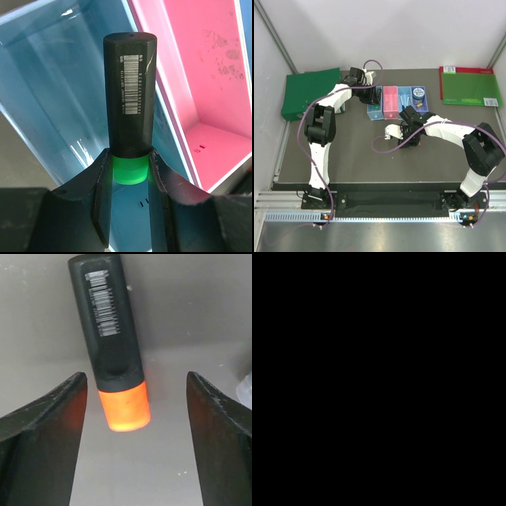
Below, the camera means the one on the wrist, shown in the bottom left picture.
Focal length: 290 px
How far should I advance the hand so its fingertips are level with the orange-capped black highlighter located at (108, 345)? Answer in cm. 1.2 centimeters
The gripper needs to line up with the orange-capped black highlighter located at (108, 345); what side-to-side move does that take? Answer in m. 0.014 meters left
